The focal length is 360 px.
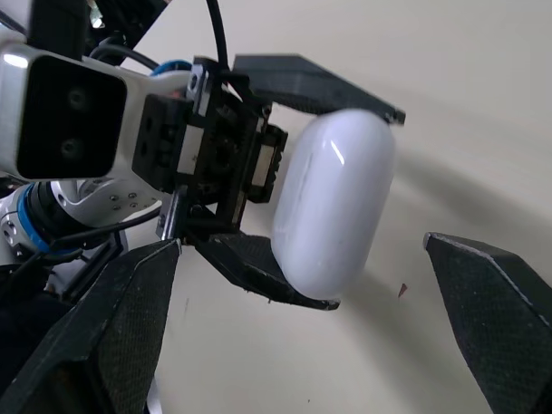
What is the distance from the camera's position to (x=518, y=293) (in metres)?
0.065

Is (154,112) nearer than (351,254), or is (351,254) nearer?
(351,254)

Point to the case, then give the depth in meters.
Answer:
[334,202], 0.085 meters

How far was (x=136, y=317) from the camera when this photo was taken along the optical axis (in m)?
0.071

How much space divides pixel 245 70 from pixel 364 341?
12.9 cm

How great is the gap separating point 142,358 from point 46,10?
118 millimetres

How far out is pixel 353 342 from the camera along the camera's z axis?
6.49 inches

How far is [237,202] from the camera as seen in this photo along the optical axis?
0.162 meters

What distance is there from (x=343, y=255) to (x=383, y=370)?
90 millimetres

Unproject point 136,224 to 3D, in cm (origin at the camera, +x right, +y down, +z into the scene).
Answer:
(-10.9, 1.3, 27.4)

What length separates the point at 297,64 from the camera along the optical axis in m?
0.111

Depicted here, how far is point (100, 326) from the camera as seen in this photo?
0.059 m

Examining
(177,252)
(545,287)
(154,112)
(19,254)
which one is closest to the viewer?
(545,287)

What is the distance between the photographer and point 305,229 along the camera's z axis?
8.9 centimetres

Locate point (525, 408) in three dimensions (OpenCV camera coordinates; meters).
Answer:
(0.045, 0.036, 0.062)

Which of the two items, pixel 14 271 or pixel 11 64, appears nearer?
pixel 11 64

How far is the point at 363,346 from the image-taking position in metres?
0.161

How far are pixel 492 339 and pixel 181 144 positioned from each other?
11.7cm
